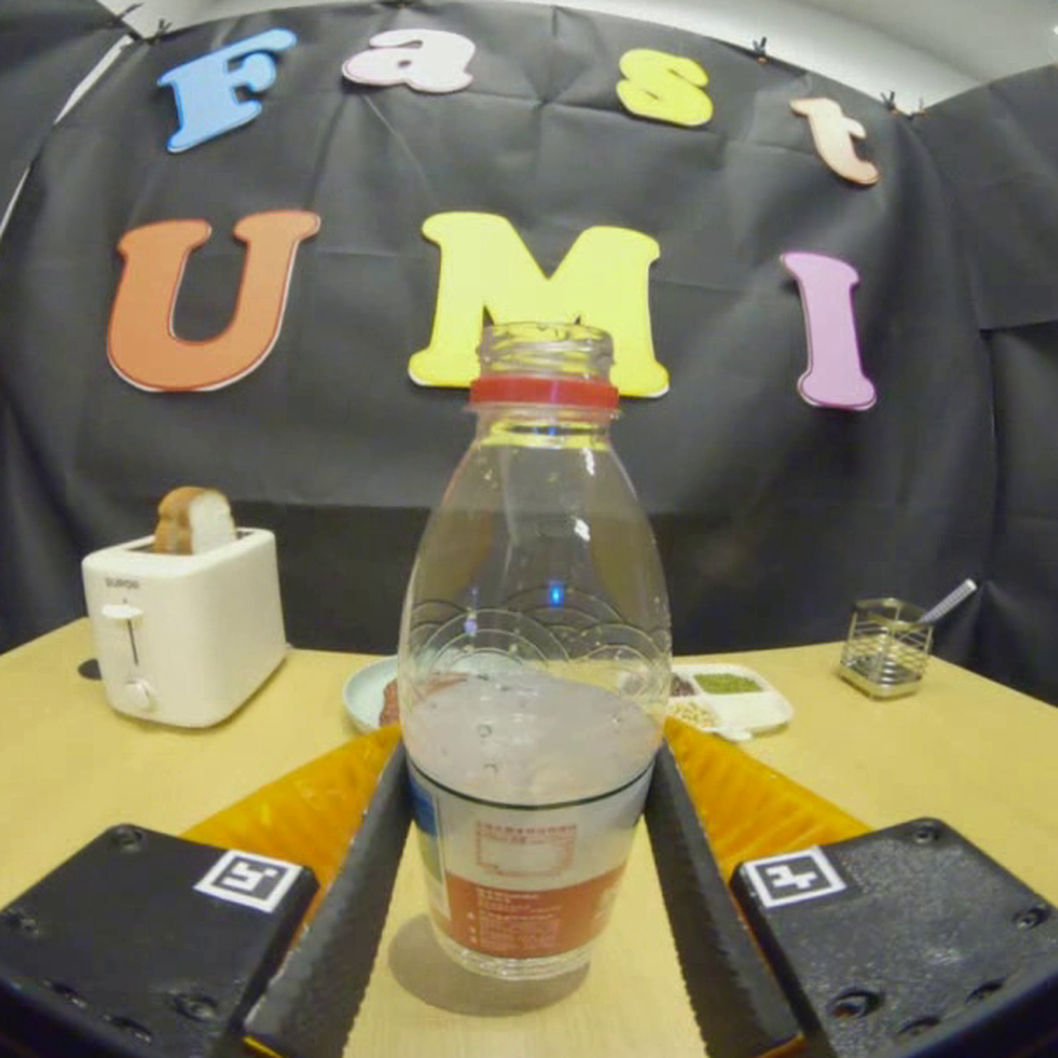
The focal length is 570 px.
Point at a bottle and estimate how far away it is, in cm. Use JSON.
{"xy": [535, 616], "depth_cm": 9.7}
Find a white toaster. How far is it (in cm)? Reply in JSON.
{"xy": [182, 607], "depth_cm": 37.6}
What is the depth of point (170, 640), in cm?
37.0
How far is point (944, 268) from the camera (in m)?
0.84
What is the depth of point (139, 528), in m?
0.63
